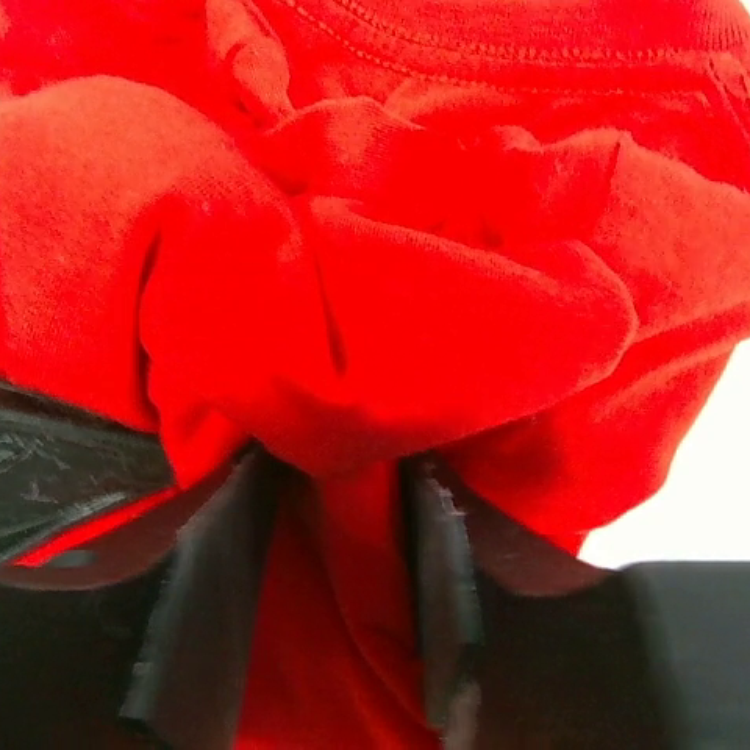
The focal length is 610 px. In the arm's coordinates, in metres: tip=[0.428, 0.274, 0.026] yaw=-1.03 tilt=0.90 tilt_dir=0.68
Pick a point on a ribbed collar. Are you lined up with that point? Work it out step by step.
Ribbed collar: at (522, 39)
Spot straight below the gripper: (338, 452)
Offset right in the picture ≈ 0.042 m
Offset up in the picture ≈ 0.090 m
Picture right, in the arm's axes = (cos(yaw), sin(yaw)) = (cos(-1.03), sin(-1.03)) = (0.515, -0.857)
Picture up, in the arm's axes = (-sin(yaw), cos(yaw)) = (0.857, 0.515)
Move = offset right · picture right + offset up · picture up = 0.042 · (0.515, -0.857) + 0.090 · (0.857, 0.515) = (0.099, 0.010) m
Goal = tip + move = (0.428, 0.274) + (0.099, 0.010) = (0.527, 0.284) m
Distance to move = √(0.099² + 0.010²) = 0.100 m
Lined up (within 0.02 m)? 0.100 ≥ 0.02, so no
